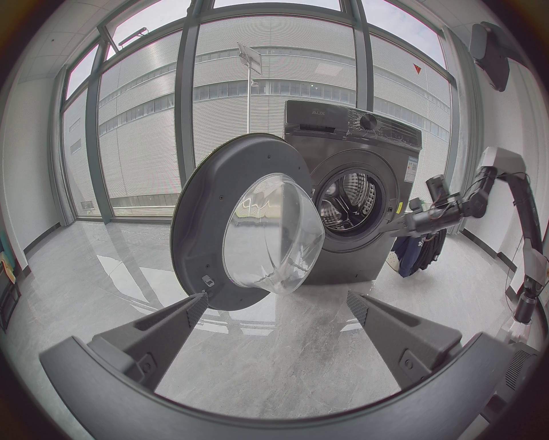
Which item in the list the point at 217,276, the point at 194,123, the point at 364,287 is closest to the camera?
the point at 217,276

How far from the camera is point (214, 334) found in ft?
1.662

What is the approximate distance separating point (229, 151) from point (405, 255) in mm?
1021

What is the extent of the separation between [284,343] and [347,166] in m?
0.730

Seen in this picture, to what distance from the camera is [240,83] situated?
0.929 m

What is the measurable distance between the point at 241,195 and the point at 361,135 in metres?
0.477

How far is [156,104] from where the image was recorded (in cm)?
93.2

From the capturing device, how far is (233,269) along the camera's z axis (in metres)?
0.281

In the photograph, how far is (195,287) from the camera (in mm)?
229

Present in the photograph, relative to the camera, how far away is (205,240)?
8.97 inches

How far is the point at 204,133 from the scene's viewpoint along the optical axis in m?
1.111

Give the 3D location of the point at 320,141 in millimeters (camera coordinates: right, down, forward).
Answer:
(159, -264, 459)

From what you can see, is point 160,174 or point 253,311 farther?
point 160,174

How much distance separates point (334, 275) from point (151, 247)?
136.5 centimetres

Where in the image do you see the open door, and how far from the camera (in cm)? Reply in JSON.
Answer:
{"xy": [245, 224], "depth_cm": 27.3}

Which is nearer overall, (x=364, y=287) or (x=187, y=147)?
(x=364, y=287)

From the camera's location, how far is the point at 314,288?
756 millimetres

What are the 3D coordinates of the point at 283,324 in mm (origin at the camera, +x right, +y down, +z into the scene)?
(40, 460, 573)
